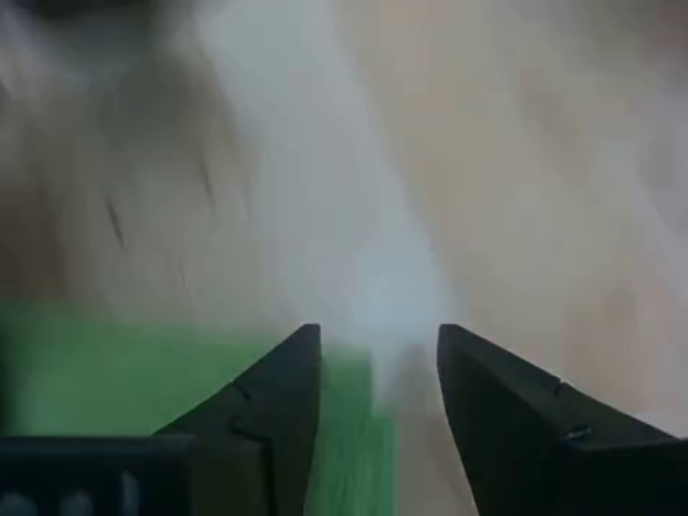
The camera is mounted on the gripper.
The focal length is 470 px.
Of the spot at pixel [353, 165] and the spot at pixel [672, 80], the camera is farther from the spot at pixel [672, 80].
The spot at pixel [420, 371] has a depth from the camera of 5 in.
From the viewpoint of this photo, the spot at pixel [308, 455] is 3 in away.
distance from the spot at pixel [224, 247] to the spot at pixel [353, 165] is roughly 2 in
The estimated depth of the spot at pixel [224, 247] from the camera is 5 in.
